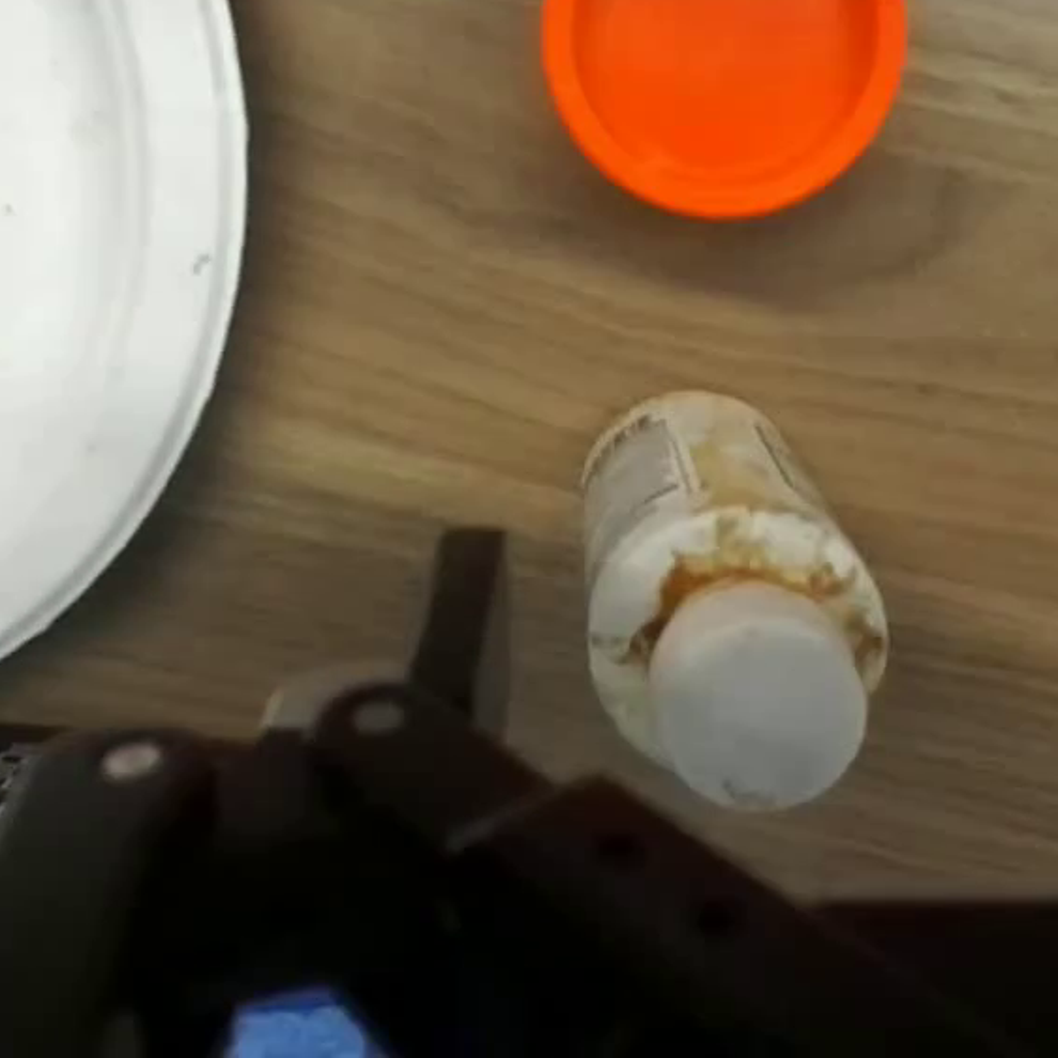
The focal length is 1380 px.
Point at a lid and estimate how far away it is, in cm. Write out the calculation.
Location: (728, 2)
Opposite edges: (544, 32), (906, 32)
Size in pixels = 906 - 544 = 362 px
True size ≈ 5.1 cm
Distance = focal length · true size / size in pixels = 1380 · 5.1 / 362 = 19.4 cm
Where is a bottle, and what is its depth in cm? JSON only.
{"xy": [735, 600], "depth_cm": 17.1}
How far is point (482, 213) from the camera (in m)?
0.25
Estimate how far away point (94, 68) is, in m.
0.24
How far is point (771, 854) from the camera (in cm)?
28.2
